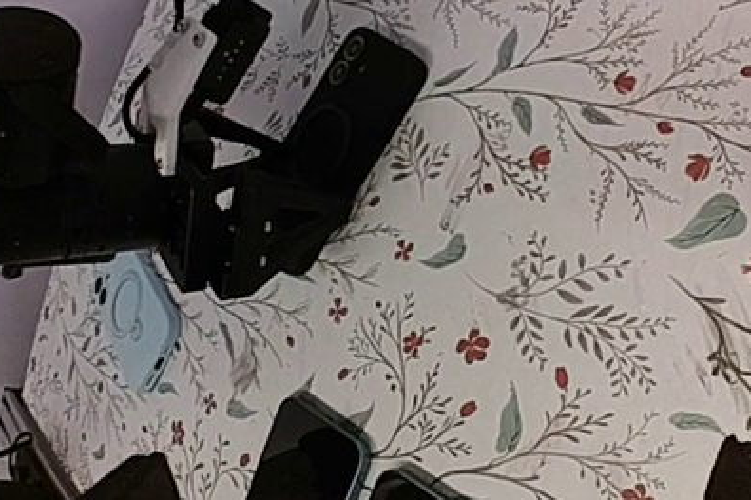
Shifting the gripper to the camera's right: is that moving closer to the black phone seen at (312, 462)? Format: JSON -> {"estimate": "no"}
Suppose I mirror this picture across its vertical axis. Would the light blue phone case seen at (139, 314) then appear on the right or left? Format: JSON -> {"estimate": "right"}
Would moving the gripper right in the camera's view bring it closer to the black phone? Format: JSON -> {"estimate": "no"}
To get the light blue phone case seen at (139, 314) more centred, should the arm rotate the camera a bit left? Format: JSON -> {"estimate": "yes"}
